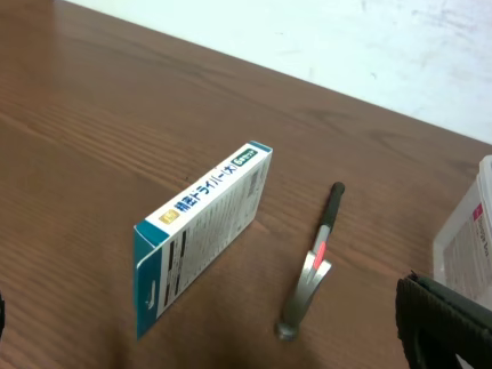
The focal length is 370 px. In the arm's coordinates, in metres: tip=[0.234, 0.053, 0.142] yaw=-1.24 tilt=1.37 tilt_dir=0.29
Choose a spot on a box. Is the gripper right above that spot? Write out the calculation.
Box: at (193, 226)
Going straight down, the gripper lands: below the picture
Error right in the picture ≈ 0.007 m
Error up in the picture ≈ 0.101 m
Picture right, in the arm's axes = (cos(yaw), sin(yaw)) = (cos(-1.24), sin(-1.24)) = (0.325, -0.946)
Picture up, in the arm's axes = (-sin(yaw), cos(yaw)) = (0.946, 0.325)
Move = error right × picture right + error up × picture up = 0.007 × (0.325, -0.946) + 0.101 × (0.946, 0.325) = (0.098, 0.026) m
Target = tip + move = (0.234, 0.053) + (0.098, 0.026) = (0.332, 0.079) m
Distance to move = √(0.098² + 0.026²) = 0.101 m
Lined up (within 0.02 m)? 0.101 ≥ 0.02, so no
